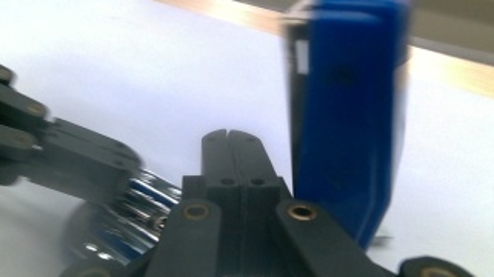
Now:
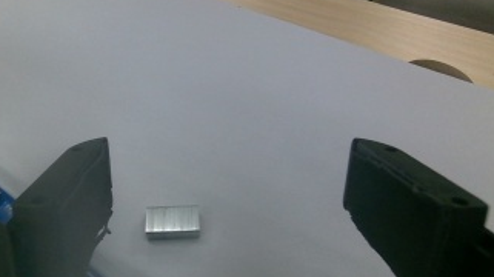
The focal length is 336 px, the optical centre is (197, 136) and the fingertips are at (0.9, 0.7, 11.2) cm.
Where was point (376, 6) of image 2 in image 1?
[439, 56]
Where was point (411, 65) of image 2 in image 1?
out of view
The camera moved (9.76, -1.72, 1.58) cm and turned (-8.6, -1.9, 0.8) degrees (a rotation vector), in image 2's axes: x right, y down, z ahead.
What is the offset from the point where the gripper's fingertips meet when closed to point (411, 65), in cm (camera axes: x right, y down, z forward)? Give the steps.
In image 1: out of view, so can't triangulate
Depth by eye ≈ 21.7 cm
Right of the camera ≈ 14.0 cm
Down from the camera ≈ -4.6 cm
Offset = (right, down, depth) - fingertips = (14.0, -4.6, 21.7) - (0.9, 0.7, 11.2) = (13.1, -5.3, 10.5) cm
Between the fingers? no
